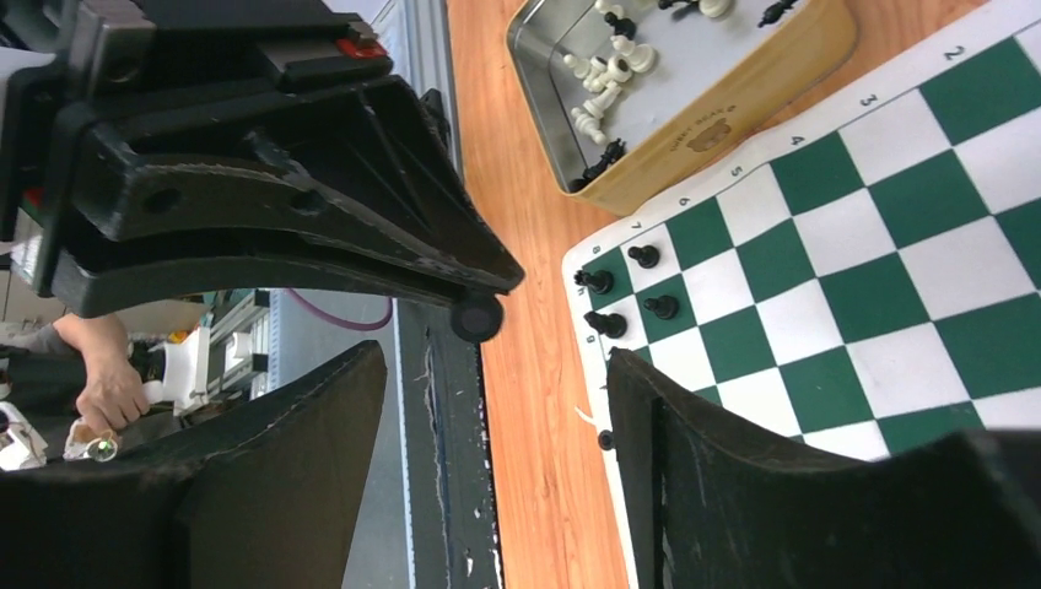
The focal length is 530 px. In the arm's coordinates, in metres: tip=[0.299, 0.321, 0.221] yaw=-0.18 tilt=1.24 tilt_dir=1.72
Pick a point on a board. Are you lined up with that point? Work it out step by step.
Board: pixel (847, 242)
Where the gripper would land if it went straight down: (759, 384)
Offset right in the image ~ 0.052 m
Offset up in the image ~ 0.070 m
Image right, in the arm's axes = (cos(yaw), sin(yaw)) = (cos(-0.18), sin(-0.18)) = (0.984, -0.179)
Image up, in the arm's axes = (-sin(yaw), cos(yaw)) = (0.179, 0.984)
Move = offset right * image right + offset up * image up = 0.052 * (0.984, -0.179) + 0.070 * (0.179, 0.984) = (0.064, 0.060) m
Target = tip + move = (0.299, 0.321) + (0.064, 0.060) = (0.363, 0.381) m
Distance to move = sqrt(0.064**2 + 0.060**2) = 0.088 m
Lined up (within 0.02 m)? 0.088 >= 0.02, so no
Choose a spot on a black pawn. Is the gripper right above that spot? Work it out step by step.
Black pawn: pixel (663, 306)
Where the gripper would land if it went straight down: (759, 384)
Offset right in the image ~ -0.052 m
Offset up in the image ~ 0.052 m
Image right, in the arm's axes = (cos(yaw), sin(yaw)) = (cos(-0.18), sin(-0.18)) = (0.984, -0.179)
Image up, in the arm's axes = (-sin(yaw), cos(yaw)) = (0.179, 0.984)
Move = offset right * image right + offset up * image up = -0.052 * (0.984, -0.179) + 0.052 * (0.179, 0.984) = (-0.042, 0.060) m
Target = tip + move = (0.299, 0.321) + (-0.042, 0.060) = (0.257, 0.381) m
Distance to move = sqrt((-0.042)**2 + 0.060**2) = 0.073 m
Lined up (within 0.02 m)? 0.073 >= 0.02, so no
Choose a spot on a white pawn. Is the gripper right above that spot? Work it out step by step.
White pawn: pixel (641, 54)
Where the gripper would land if it went straight down: (759, 384)
Offset right in the image ~ -0.051 m
Offset up in the image ~ 0.232 m
Image right, in the arm's axes = (cos(yaw), sin(yaw)) = (cos(-0.18), sin(-0.18)) = (0.984, -0.179)
Image up, in the arm's axes = (-sin(yaw), cos(yaw)) = (0.179, 0.984)
Move = offset right * image right + offset up * image up = -0.051 * (0.984, -0.179) + 0.232 * (0.179, 0.984) = (-0.009, 0.237) m
Target = tip + move = (0.299, 0.321) + (-0.009, 0.237) = (0.290, 0.558) m
Distance to move = sqrt((-0.009)**2 + 0.237**2) = 0.237 m
Lined up (within 0.02 m)? 0.237 >= 0.02, so no
